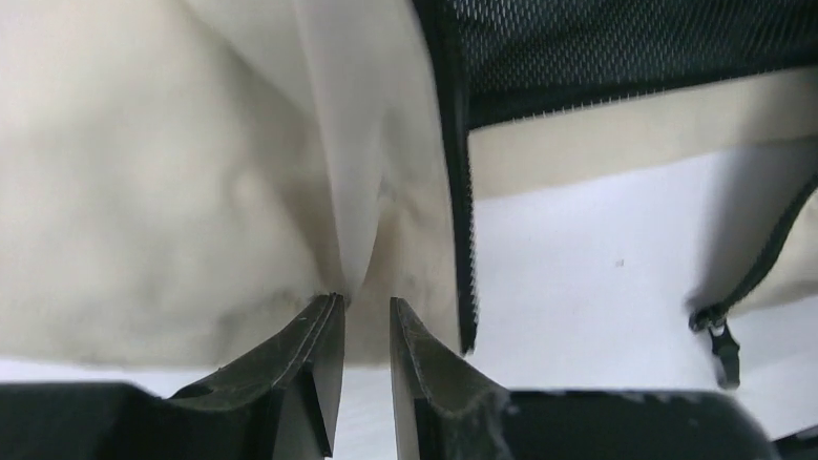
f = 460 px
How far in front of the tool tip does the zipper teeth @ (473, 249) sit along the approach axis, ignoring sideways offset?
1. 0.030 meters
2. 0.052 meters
1

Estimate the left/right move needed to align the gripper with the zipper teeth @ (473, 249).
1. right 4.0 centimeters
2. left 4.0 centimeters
1

